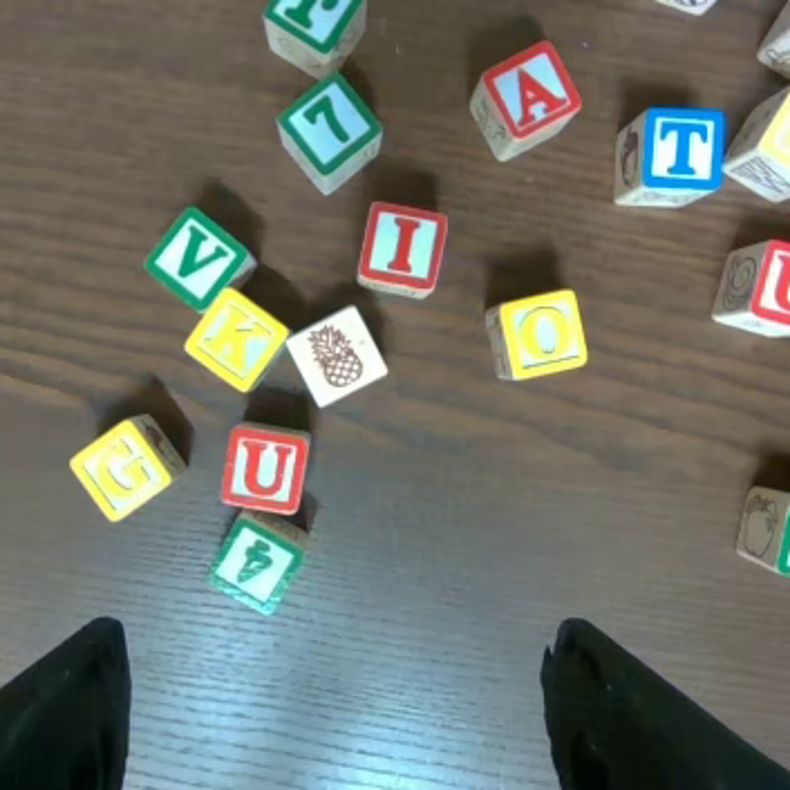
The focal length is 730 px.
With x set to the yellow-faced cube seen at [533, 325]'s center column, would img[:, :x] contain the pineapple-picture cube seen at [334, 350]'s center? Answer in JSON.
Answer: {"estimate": "yes"}
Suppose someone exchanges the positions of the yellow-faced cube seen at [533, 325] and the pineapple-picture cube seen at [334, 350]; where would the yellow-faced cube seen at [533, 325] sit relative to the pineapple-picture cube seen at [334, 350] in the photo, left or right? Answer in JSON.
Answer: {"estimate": "left"}
